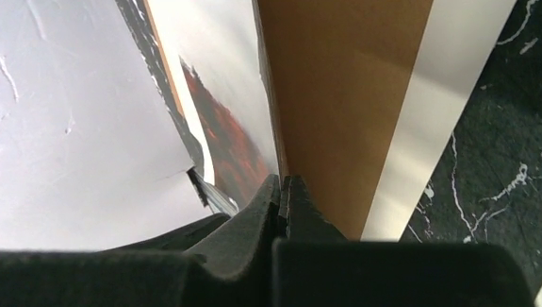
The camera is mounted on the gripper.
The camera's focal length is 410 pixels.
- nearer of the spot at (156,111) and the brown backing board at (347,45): The brown backing board at (347,45)
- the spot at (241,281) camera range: 4.6cm
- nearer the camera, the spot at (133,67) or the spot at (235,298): The spot at (235,298)
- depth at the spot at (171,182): 69.5cm
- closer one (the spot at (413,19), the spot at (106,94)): The spot at (413,19)
